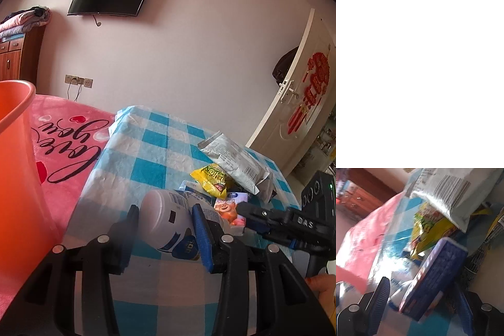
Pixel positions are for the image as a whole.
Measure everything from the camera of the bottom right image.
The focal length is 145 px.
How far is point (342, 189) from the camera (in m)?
1.83
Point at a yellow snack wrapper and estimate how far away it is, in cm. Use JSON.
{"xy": [432, 227], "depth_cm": 16.3}
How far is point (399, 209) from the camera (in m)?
0.38
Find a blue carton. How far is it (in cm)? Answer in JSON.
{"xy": [434, 278], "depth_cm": 11.3}
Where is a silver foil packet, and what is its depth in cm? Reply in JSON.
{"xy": [458, 187], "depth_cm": 12.2}
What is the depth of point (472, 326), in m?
0.07
